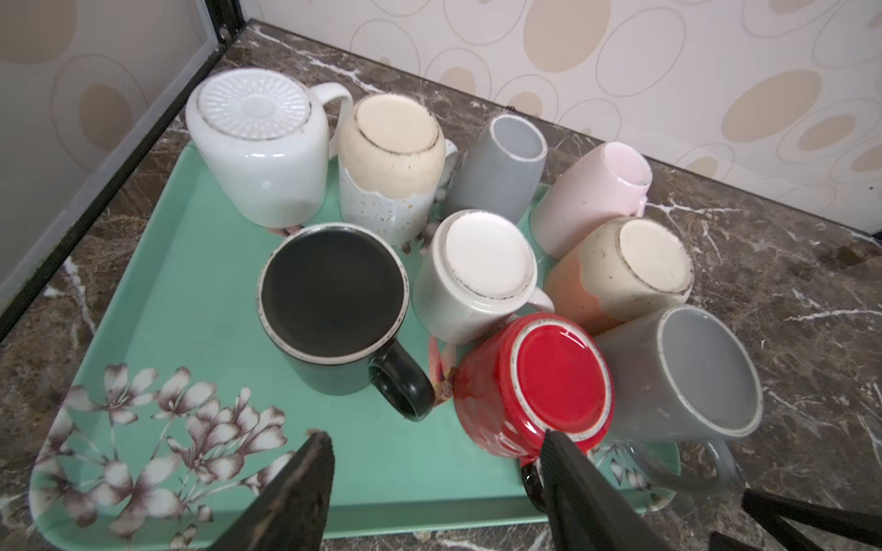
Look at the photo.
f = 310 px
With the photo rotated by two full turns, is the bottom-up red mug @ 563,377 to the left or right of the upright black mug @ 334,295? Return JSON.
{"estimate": "right"}
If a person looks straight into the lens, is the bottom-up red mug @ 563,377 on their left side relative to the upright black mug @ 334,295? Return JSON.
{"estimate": "yes"}
